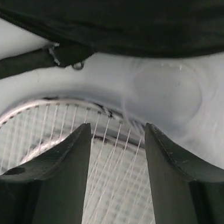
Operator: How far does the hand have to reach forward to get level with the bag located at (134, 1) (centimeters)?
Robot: 8.2 centimeters
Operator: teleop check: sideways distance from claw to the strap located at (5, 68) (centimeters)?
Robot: left by 10.3 centimeters
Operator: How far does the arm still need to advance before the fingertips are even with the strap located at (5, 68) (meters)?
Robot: 0.076 meters
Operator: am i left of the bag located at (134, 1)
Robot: yes
